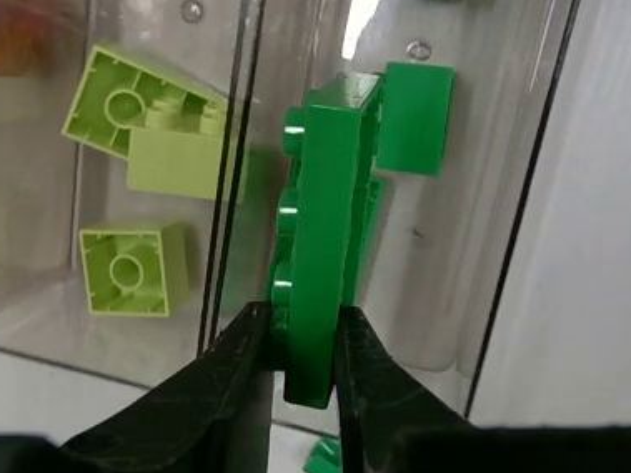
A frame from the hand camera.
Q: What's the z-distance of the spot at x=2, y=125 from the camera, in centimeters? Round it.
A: It's about 21 centimeters away.
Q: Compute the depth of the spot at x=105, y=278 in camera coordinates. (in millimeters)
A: It's about 241 millimeters away.
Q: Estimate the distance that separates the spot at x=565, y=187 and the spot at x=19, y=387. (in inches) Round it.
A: Close to 9 inches.
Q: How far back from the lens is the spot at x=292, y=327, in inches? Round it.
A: Maybe 5 inches.
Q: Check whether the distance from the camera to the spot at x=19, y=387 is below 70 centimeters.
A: Yes.
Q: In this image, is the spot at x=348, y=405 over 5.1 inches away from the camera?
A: No.
